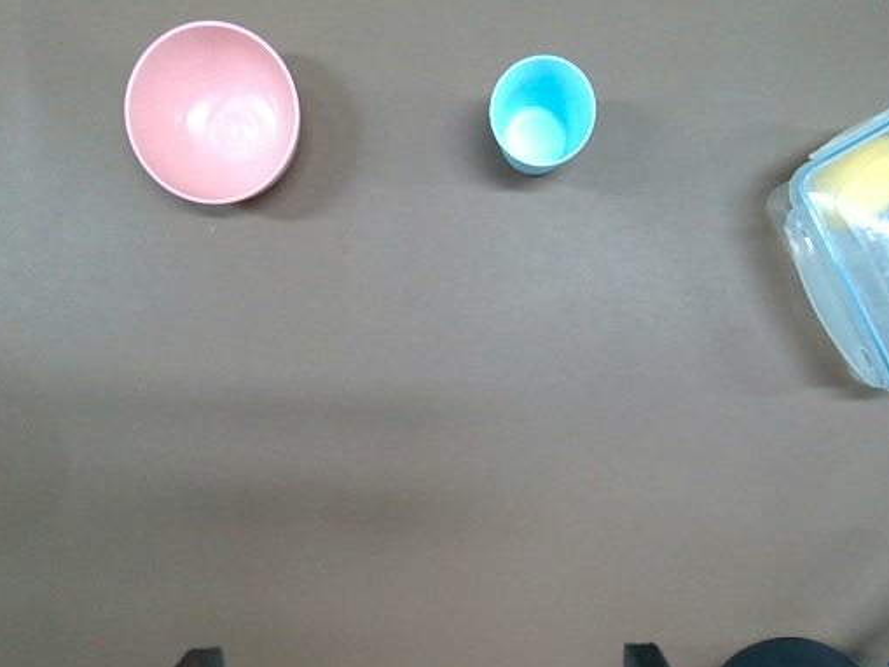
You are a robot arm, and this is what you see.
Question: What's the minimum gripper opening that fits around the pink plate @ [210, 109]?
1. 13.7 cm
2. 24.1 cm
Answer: 1

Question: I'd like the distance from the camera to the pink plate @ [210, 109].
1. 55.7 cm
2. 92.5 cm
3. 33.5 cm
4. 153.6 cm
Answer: 1

